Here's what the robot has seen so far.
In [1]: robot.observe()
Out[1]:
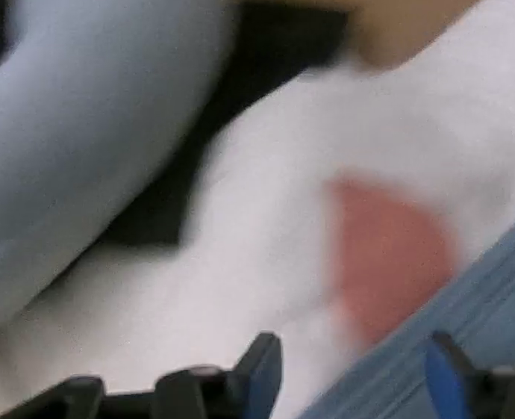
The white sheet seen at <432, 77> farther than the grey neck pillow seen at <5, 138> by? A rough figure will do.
The white sheet seen at <432, 77> sits 9 centimetres further back.
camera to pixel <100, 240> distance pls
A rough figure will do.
Depth: 24 centimetres.
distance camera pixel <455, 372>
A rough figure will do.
Close to 10 centimetres.
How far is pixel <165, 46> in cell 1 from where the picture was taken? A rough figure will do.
Somewhere near 24 centimetres.
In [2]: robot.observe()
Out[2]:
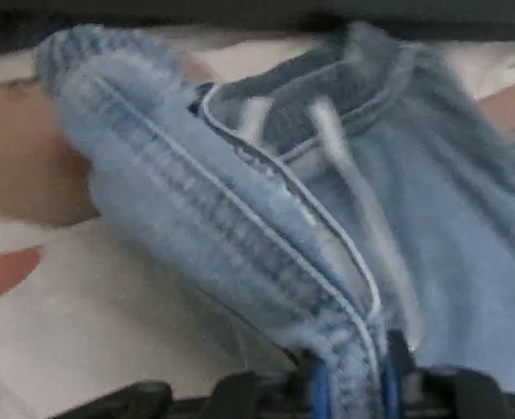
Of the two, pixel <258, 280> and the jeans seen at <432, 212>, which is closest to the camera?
Pretty sure it's pixel <258, 280>.
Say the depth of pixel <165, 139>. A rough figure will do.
It's about 14 centimetres away.
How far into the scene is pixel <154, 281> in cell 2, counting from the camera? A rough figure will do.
About 29 centimetres from the camera.
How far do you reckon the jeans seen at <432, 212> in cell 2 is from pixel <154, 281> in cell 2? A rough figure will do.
Roughly 21 centimetres.
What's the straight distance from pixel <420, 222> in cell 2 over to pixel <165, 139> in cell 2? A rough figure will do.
It's about 27 centimetres.
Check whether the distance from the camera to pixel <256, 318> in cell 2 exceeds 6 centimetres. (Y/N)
Y
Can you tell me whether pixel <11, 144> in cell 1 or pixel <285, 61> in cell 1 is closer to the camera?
It looks like pixel <11, 144> in cell 1 is nearer.
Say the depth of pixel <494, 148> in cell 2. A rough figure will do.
Roughly 43 centimetres.
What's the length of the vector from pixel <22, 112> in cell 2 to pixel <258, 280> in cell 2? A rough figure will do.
Looks like 23 centimetres.
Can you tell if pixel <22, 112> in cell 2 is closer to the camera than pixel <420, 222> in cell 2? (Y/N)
Y
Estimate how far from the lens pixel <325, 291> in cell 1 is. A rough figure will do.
Estimated at 21 centimetres.
